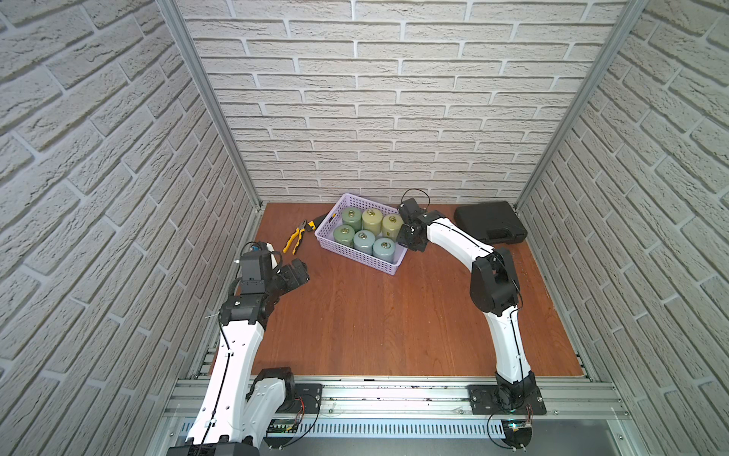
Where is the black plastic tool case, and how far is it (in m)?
(496, 223), 1.089 m
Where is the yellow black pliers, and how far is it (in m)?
(305, 226), 1.128 m
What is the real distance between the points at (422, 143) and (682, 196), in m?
0.71
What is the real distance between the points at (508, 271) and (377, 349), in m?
0.47
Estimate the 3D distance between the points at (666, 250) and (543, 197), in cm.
49.8
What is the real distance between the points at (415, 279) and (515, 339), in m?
0.42
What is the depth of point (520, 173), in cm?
114.6
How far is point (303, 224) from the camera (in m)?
1.13
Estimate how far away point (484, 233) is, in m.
1.05
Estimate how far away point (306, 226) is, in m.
1.13
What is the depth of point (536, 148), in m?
1.05
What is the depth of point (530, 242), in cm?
116.7
